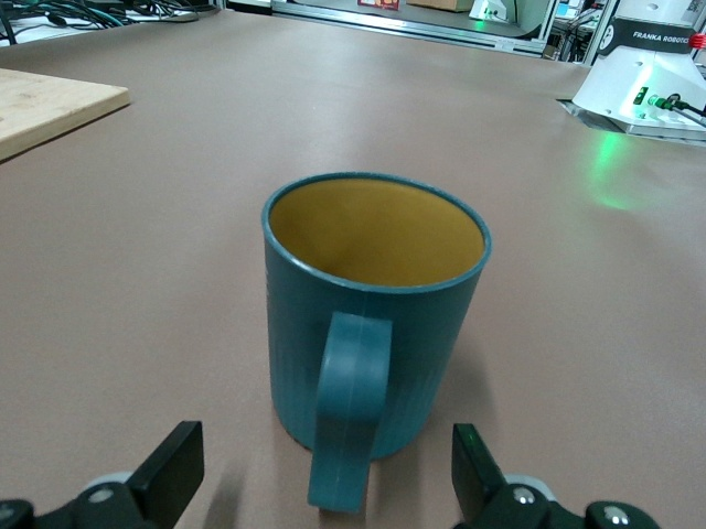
Operator: What translation, sideways and vertical only, points the jaws at the wooden cutting board located at [42, 107], in cm? Return JSON. Count left and up as positive.
Robot: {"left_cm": 29.8, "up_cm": 19.8}
Operator: What's the left-right and up-down distance between where the gripper is pointing and the cup located at [376, 258], in cm? Return JSON. Positive means left and up.
Robot: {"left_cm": -2.0, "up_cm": 6.4}
Operator: How much more forward travel do the fingers need to be level with the wooden cutting board located at [42, 107], in cm? Return JSON.
Robot: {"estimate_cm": 26.9}
Operator: How far forward, along the gripper's axis, is the cup located at [376, 258] from the tips of the jaws, in cm? Return JSON.
Robot: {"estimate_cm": 3.9}
